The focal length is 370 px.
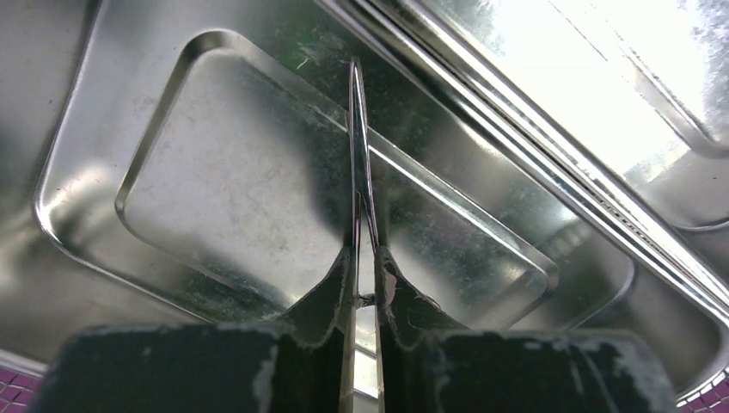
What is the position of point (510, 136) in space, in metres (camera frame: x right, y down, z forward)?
(0.049, -0.025, 0.131)

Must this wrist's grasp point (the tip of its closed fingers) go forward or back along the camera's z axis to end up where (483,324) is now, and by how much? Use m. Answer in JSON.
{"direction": "forward", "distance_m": 0.036}

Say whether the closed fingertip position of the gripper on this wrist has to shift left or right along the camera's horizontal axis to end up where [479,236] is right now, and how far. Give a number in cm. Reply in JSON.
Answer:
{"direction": "right", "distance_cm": 4.8}

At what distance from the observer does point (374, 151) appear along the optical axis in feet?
0.455

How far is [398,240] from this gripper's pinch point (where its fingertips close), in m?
0.018

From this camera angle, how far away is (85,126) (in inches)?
5.24

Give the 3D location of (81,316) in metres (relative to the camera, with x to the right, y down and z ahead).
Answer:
(-0.128, 0.048, 0.163)

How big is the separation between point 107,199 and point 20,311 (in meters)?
0.054

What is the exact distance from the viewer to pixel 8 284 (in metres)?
0.144

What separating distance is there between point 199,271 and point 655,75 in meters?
0.194

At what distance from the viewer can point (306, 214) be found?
15.3cm

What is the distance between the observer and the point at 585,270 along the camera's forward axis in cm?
16.7

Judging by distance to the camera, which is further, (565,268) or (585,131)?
(565,268)

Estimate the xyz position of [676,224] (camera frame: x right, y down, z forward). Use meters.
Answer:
(0.128, 0.007, 0.154)

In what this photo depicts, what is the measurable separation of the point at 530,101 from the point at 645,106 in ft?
0.132

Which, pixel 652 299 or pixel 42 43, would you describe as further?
pixel 652 299

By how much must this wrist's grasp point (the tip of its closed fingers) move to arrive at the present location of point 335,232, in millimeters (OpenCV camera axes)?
(-13, -8, 8)

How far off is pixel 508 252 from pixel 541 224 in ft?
0.059

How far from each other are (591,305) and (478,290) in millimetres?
57

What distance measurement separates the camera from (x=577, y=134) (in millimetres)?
134

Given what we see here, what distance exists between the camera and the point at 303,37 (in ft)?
0.389

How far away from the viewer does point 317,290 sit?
9.7 centimetres

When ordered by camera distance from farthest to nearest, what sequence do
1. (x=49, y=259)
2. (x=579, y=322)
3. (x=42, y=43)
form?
(x=579, y=322), (x=49, y=259), (x=42, y=43)

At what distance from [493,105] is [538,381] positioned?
0.113 meters

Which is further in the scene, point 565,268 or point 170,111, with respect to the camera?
point 565,268

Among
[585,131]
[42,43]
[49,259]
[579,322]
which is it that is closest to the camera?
[42,43]

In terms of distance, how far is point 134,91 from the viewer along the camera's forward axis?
12.7cm
